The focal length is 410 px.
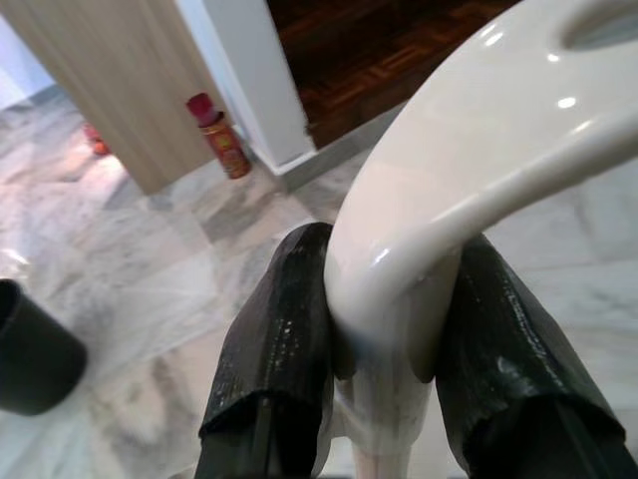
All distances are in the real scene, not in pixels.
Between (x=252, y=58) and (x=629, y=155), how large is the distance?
1.10 meters

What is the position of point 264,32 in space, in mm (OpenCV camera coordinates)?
(-131, -513, 1030)

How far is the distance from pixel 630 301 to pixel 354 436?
3.279 feet

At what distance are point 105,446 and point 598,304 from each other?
1146 mm

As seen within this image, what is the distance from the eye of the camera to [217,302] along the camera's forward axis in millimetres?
1130

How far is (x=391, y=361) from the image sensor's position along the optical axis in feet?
0.22

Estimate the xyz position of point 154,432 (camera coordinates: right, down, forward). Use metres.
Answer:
(-0.372, 0.454, 0.931)

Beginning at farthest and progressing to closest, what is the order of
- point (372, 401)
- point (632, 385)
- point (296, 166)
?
1. point (296, 166)
2. point (632, 385)
3. point (372, 401)

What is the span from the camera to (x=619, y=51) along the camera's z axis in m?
0.07

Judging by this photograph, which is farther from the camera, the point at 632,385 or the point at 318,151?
the point at 318,151

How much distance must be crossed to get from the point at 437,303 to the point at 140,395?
111.6cm

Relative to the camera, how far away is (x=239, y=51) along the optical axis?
103.3cm

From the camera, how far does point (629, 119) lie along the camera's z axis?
66 millimetres

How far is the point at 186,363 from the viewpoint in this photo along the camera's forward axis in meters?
1.03

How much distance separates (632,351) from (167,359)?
105.7 cm

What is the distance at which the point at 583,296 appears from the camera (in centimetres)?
87.2

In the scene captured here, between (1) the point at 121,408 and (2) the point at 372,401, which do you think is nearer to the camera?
(2) the point at 372,401

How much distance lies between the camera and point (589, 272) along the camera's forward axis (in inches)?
35.14

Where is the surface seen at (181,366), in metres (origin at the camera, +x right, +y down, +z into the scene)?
(-0.340, 0.334, 1.027)

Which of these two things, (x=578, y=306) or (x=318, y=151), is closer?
(x=578, y=306)

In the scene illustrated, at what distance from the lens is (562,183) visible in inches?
2.96

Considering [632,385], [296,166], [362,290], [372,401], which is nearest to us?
[362,290]

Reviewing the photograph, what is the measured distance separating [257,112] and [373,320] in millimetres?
1161
